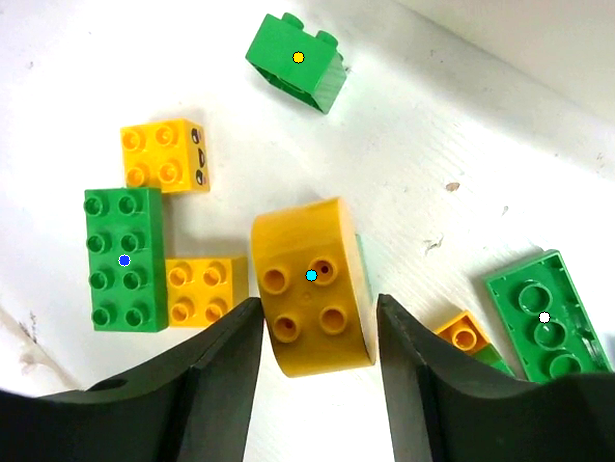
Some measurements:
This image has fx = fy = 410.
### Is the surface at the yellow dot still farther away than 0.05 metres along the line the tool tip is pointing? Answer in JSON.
{"answer": true}

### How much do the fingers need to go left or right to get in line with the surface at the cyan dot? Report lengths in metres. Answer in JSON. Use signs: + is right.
{"right_m": -0.002}

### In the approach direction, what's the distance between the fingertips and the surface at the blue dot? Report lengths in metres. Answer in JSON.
{"answer_m": 0.030}

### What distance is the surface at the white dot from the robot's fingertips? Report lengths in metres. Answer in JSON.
{"answer_m": 0.096}

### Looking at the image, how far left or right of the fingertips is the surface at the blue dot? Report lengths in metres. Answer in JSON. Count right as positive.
{"right_m": -0.085}

